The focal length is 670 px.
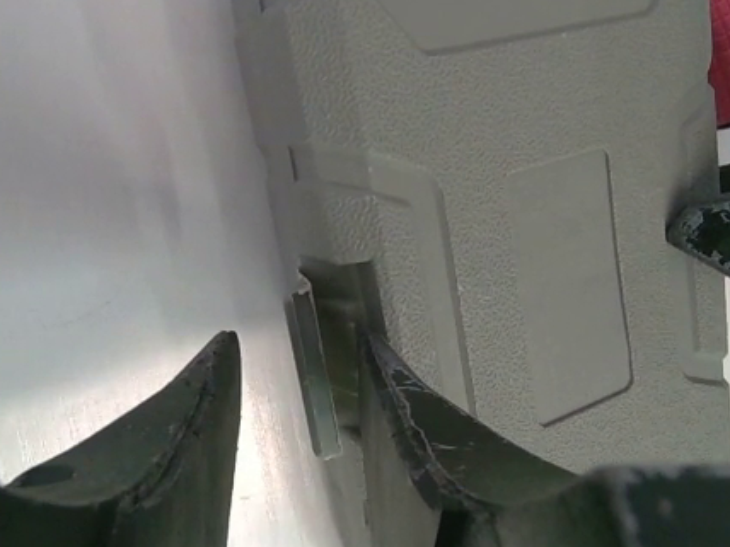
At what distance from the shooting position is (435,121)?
6.05 inches

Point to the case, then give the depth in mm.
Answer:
[490,166], 162 mm

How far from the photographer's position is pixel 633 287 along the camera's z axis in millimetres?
184

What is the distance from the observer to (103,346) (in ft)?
0.531

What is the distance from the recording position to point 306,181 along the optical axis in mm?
152

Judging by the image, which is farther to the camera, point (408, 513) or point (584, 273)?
point (584, 273)

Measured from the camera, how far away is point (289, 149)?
0.153 m

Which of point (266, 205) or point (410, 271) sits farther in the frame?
point (266, 205)

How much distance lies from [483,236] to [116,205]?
9.0 centimetres

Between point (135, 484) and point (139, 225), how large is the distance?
0.345 feet

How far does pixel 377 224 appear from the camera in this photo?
5.86 inches

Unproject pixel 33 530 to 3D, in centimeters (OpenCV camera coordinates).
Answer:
(-2.2, 1.7, 4.2)

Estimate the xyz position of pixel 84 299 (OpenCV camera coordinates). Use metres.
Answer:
(-0.069, 0.006, 0.158)

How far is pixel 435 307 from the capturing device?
157mm

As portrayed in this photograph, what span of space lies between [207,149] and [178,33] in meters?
0.029

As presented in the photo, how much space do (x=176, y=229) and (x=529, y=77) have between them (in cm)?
9.5

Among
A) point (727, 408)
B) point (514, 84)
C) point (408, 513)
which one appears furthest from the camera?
point (727, 408)

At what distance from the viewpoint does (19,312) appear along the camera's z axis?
0.151 meters
